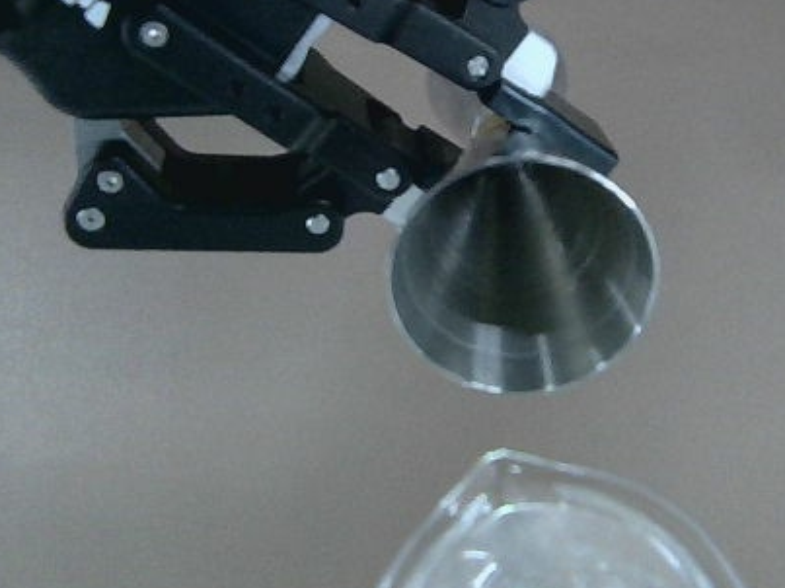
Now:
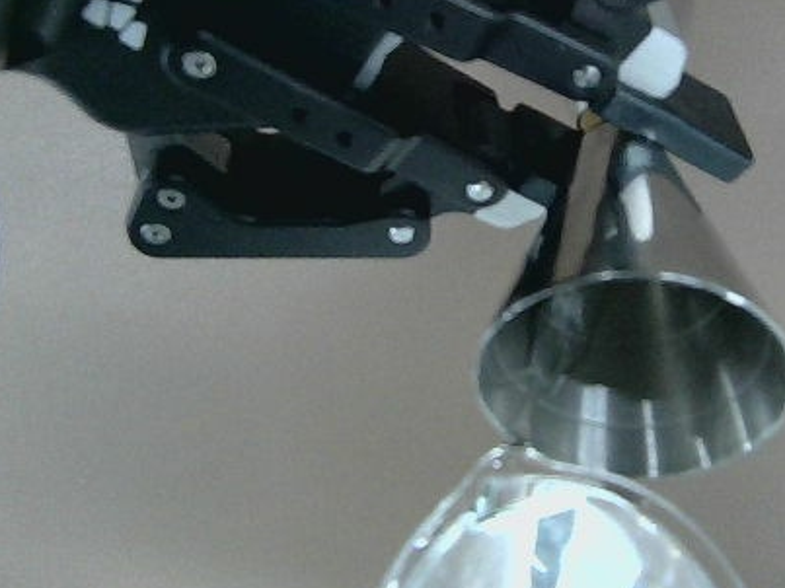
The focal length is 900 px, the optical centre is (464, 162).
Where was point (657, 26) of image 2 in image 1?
[532, 31]
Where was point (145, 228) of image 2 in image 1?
[81, 214]
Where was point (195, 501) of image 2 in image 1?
out of view
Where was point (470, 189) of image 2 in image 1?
[380, 178]
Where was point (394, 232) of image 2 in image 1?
[311, 222]
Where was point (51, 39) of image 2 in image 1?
[25, 12]
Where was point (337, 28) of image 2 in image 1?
[272, 11]
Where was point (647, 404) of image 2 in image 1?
[541, 336]
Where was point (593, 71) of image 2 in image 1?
[482, 61]
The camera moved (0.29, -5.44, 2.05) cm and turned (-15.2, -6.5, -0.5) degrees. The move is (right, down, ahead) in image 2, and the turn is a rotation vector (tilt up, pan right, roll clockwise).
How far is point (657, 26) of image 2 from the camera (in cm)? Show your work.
In image 1: (532, 31)
Lens distortion: small
With the camera's turn undone = (532, 31) rotated by (15.2, 6.5, 0.5) degrees = (649, -232)
Parallax in y = -232 - 26 = -258 px
Pixels from centre = -232 - 162 = -394 px
Depth = (focal length · move down - pixels from centre · move ahead) / parallax = (900 · (-5.44) - (-394) · 2.05) / (-258) = (-4896 - (-807.7)) / (-258) = -4088.3 / (-258) = 15.8 cm
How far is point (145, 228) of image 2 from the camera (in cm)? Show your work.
In image 1: (81, 214)
Lens distortion: small
With the camera's turn undone = (81, 214) rotated by (15.2, 6.5, 0.5) degrees = (191, -28)
Parallax in y = -28 - 228 = -256 px
Pixels from centre = -28 - 162 = -190 px
Depth = (focal length · move down - pixels from centre · move ahead) / parallax = (900 · (-5.44) - (-190) · 2.05) / (-256) = (-4896 - (-389.5)) / (-256) = -4506.5 / (-256) = 17.6 cm
